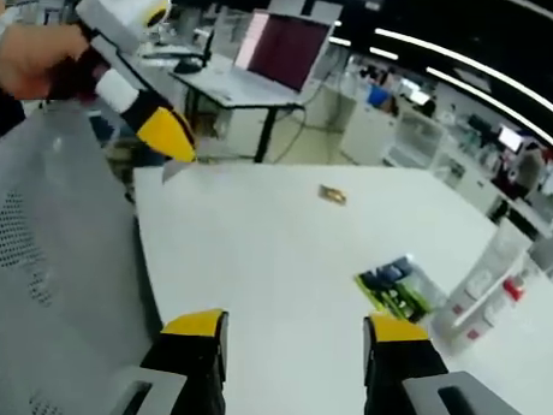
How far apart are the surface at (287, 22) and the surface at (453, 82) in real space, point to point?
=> roughly 5.06 meters
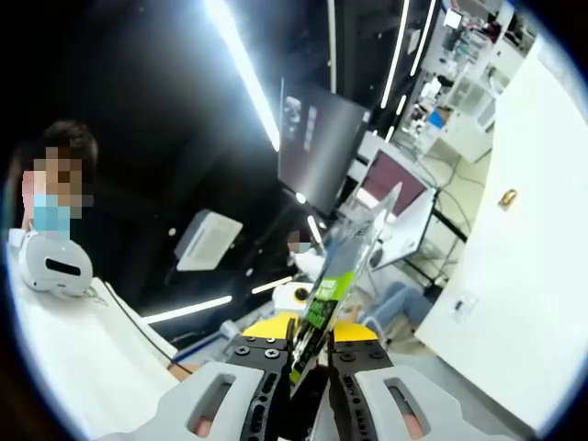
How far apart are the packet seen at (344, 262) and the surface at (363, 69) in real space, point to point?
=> roughly 4.53 meters
